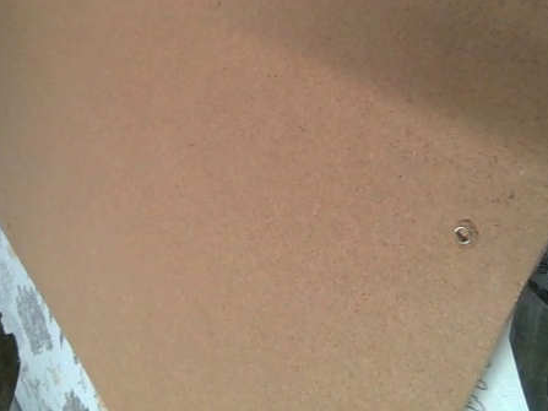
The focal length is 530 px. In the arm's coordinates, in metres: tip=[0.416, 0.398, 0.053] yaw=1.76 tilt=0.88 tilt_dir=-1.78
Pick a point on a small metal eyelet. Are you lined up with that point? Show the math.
Small metal eyelet: at (464, 233)
Where the gripper would land if lowered straight down: (393, 283)
Offset right in the image ≈ 0.017 m
Offset up in the image ≈ 0.016 m
Image right, in the arm's axes = (cos(yaw), sin(yaw)) = (cos(1.76), sin(1.76)) = (-0.188, 0.982)
Image up, in the arm's axes = (-sin(yaw), cos(yaw)) = (-0.982, -0.188)
Move = offset right × image right + offset up × image up = 0.017 × (-0.188, 0.982) + 0.016 × (-0.982, -0.188) = (-0.019, 0.014) m
Target = tip + move = (0.416, 0.398) + (-0.019, 0.014) = (0.397, 0.412) m
Distance to move = √((-0.019)² + 0.014²) = 0.024 m
Lined up (within 0.02 m)? 0.024 ≥ 0.02, so no
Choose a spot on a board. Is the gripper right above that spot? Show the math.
Board: at (285, 97)
Where the gripper would land if lowered straight down: (393, 283)
Offset right in the image ≈ -0.033 m
Offset up in the image ≈ 0.042 m
Image right, in the arm's axes = (cos(yaw), sin(yaw)) = (cos(1.76), sin(1.76)) = (-0.188, 0.982)
Image up, in the arm's axes = (-sin(yaw), cos(yaw)) = (-0.982, -0.188)
Move = offset right × image right + offset up × image up = -0.033 × (-0.188, 0.982) + 0.042 × (-0.982, -0.188) = (-0.035, -0.040) m
Target = tip + move = (0.416, 0.398) + (-0.035, -0.040) = (0.381, 0.358) m
Distance to move = √((-0.035)² + (-0.040)²) = 0.053 m
Lined up (within 0.02 m)? 0.053 ≥ 0.02, so no
